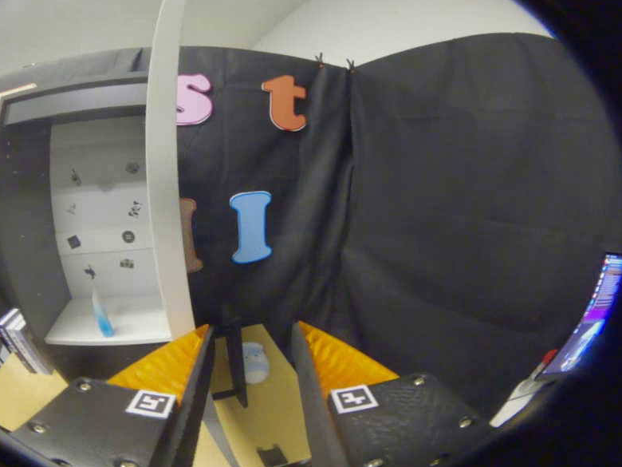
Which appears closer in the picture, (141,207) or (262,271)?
(141,207)

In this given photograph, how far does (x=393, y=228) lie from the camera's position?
0.962 metres

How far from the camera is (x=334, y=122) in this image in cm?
101.8

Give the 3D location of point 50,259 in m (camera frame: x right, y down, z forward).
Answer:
(-0.680, 0.090, 0.434)

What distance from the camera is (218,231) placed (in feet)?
2.993

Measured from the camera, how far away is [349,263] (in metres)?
1.137

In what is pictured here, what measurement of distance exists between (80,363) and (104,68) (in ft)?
3.954

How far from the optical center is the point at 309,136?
3.348 feet

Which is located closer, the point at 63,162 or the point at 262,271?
the point at 63,162

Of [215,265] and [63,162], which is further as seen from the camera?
[215,265]

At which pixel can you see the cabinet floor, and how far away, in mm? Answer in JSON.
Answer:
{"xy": [136, 325], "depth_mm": 478}

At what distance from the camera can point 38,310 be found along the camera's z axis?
31.9 centimetres

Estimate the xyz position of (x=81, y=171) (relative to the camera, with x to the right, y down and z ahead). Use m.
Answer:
(-0.610, -0.197, 0.488)

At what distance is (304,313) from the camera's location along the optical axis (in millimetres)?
1197

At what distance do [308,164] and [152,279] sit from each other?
76.9cm

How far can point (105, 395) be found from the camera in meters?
0.051

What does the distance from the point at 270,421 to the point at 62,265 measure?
31.40 inches

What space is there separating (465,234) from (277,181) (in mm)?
720

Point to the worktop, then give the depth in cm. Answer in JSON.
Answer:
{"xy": [263, 415], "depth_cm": 56.8}
